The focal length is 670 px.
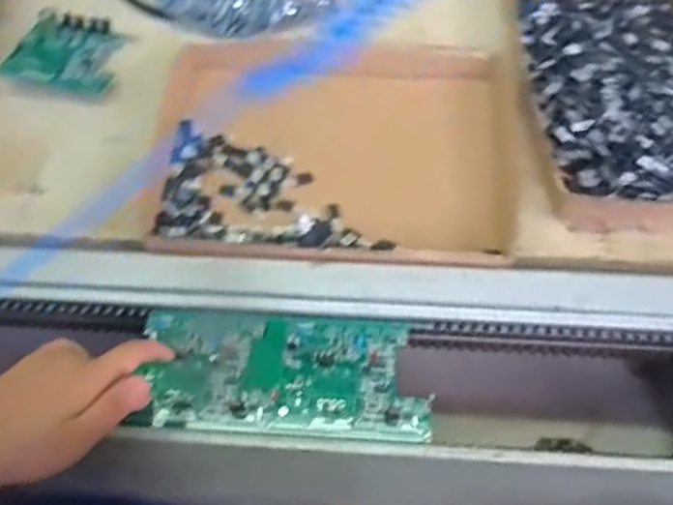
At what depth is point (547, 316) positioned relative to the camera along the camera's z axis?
0.528 meters

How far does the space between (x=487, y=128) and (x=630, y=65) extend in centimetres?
16.2

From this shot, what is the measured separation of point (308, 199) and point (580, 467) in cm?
31.3

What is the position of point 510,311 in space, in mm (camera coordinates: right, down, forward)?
(136, 47, 529)

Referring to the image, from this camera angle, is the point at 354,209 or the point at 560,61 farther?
the point at 560,61

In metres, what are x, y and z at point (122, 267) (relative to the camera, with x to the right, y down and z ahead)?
(-0.178, 0.012, 0.562)

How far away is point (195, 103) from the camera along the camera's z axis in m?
0.664

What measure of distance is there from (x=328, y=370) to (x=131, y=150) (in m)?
0.301

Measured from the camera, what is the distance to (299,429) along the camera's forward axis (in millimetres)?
478

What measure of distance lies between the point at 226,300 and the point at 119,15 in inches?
15.61

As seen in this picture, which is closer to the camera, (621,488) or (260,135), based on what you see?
(621,488)

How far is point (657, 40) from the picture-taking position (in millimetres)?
669

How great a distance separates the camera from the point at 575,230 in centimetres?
59.8

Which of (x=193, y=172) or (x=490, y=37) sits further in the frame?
(x=490, y=37)

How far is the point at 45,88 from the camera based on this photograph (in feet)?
2.259

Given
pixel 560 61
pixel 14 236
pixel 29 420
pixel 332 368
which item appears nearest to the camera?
pixel 29 420

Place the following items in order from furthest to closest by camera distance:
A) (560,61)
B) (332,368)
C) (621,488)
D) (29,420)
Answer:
(560,61) > (332,368) > (621,488) > (29,420)

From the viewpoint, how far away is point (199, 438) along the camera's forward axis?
46.8 cm

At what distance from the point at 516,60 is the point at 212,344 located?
0.416 m

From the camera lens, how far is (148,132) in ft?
2.148

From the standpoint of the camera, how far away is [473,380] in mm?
624

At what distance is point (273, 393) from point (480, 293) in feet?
0.595

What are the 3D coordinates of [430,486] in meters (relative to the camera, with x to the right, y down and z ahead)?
(0.063, 0.157, 0.453)
